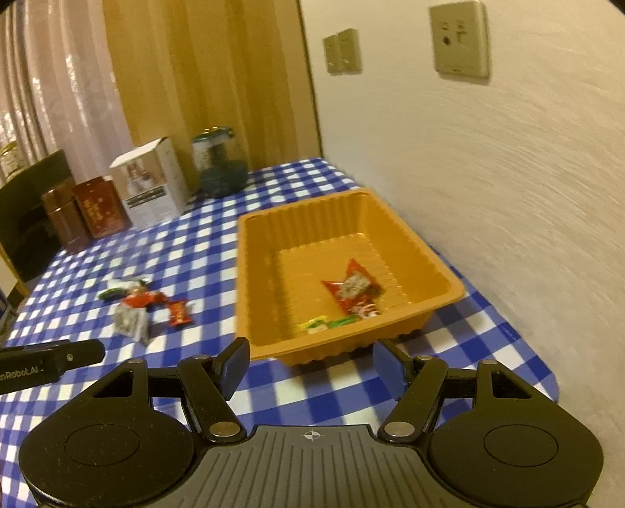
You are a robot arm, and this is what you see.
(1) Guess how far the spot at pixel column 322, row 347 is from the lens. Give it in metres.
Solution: The camera is 0.26 metres from the spot at pixel column 322, row 347.
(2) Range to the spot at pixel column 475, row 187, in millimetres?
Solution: The depth is 296 millimetres.
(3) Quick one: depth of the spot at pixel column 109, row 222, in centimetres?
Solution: 64 centimetres from the camera.
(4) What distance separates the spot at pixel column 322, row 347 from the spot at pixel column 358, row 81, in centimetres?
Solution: Straight line: 47 centimetres.
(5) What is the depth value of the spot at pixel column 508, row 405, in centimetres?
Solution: Around 6 centimetres.
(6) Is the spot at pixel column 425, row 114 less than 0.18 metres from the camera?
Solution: No
